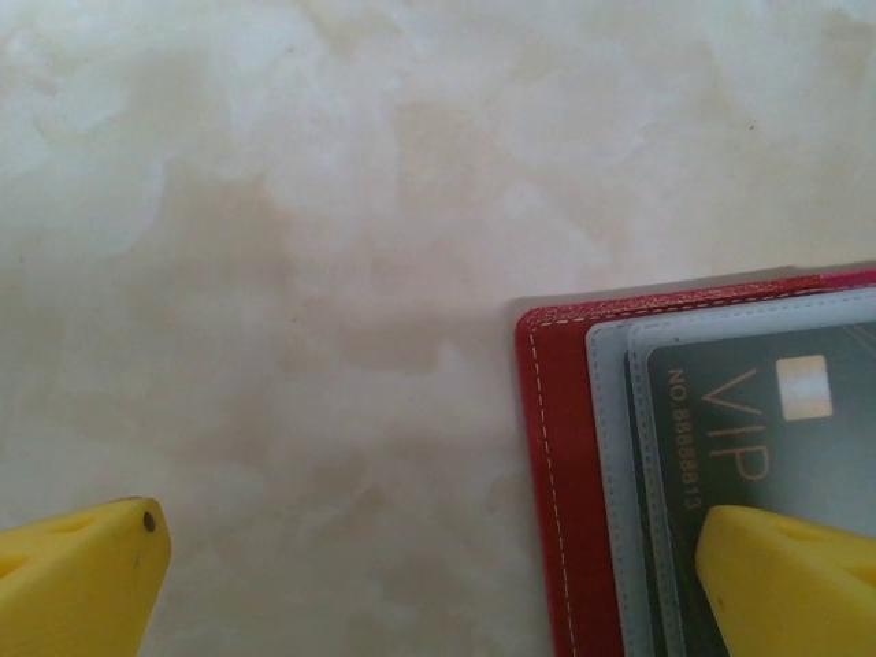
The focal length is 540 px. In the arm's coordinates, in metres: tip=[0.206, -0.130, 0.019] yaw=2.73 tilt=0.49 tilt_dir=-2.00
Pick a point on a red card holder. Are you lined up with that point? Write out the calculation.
Red card holder: at (549, 336)
Where the gripper would land: (432, 511)
Offset right in the picture ≈ 0.021 m
Offset up in the picture ≈ 0.034 m
Picture right, in the arm's axes = (cos(yaw), sin(yaw)) = (cos(2.73), sin(2.73)) = (-0.916, 0.400)
Picture up, in the arm's axes = (-sin(yaw), cos(yaw)) = (-0.400, -0.916)
Move = offset right * picture right + offset up * picture up = 0.021 * (-0.916, 0.400) + 0.034 * (-0.400, -0.916) = (-0.033, -0.023) m
Goal = tip + move = (0.206, -0.130) + (-0.033, -0.023) = (0.173, -0.153) m
Distance to move = sqrt((-0.033)^2 + (-0.023)^2) = 0.040 m
Lined up (within 0.02 m)? 0.040 >= 0.02, so no
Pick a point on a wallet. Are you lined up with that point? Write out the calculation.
Wallet: at (674, 404)
Where the gripper would land: (432, 511)
Offset right in the picture ≈ 0.041 m
Offset up in the picture ≈ 0.022 m
Picture right, in the arm's axes = (cos(yaw), sin(yaw)) = (cos(2.73), sin(2.73)) = (-0.916, 0.400)
Picture up, in the arm's axes = (-sin(yaw), cos(yaw)) = (-0.400, -0.916)
Move = offset right * picture right + offset up * picture up = 0.041 * (-0.916, 0.400) + 0.022 * (-0.400, -0.916) = (-0.046, -0.004) m
Goal = tip + move = (0.206, -0.130) + (-0.046, -0.004) = (0.160, -0.134) m
Distance to move = sqrt((-0.046)^2 + (-0.004)^2) = 0.046 m
Lined up (within 0.02 m)? 0.046 >= 0.02, so no
